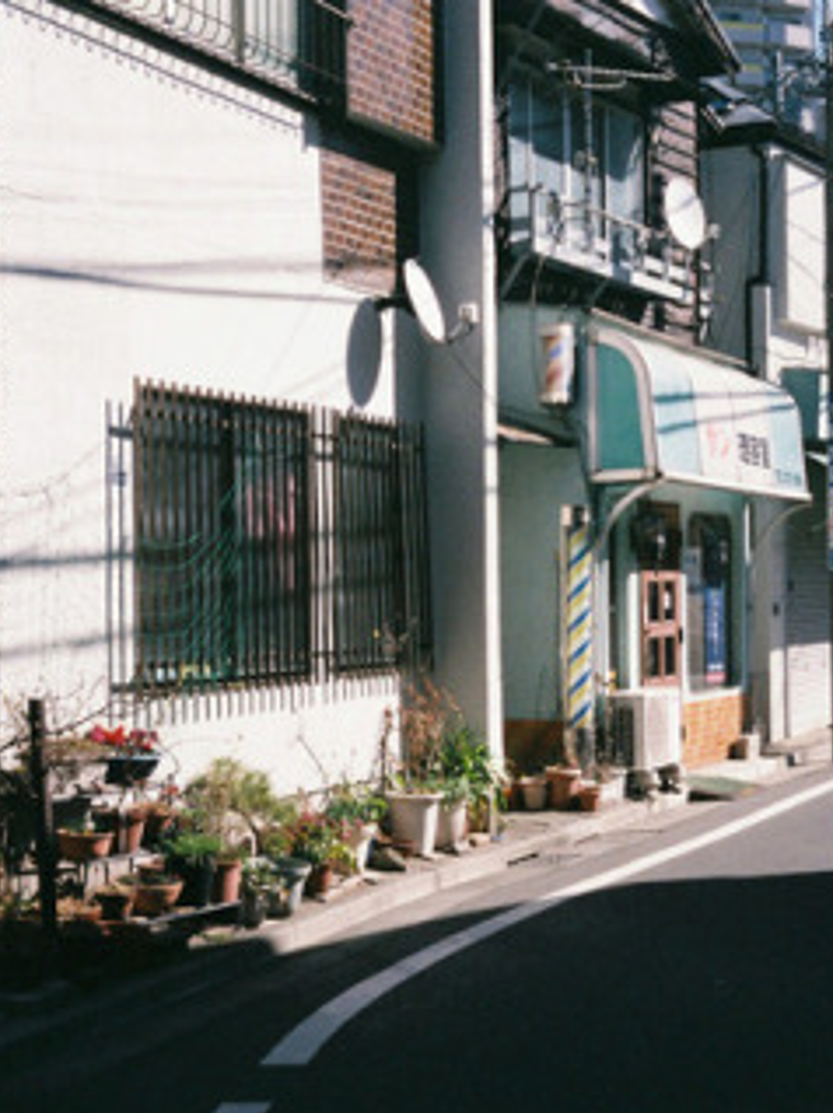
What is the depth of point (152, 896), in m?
8.90
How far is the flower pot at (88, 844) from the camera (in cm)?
920.3
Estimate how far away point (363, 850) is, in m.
11.12
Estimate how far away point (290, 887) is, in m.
9.86
